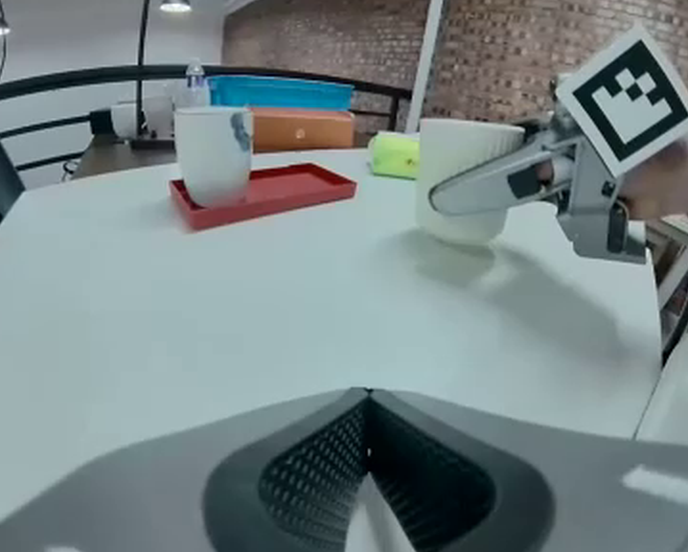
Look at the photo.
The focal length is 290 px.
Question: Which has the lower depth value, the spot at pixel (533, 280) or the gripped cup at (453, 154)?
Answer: the gripped cup at (453, 154)

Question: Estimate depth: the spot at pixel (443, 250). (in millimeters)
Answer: 269 millimeters

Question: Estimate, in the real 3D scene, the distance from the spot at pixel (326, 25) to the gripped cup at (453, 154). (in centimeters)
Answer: 370.6 centimeters

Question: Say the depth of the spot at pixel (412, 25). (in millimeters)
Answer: 1926 millimeters

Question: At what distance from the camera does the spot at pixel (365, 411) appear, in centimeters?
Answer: 10.2 centimeters

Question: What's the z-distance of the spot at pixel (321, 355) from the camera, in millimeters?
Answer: 158 millimeters

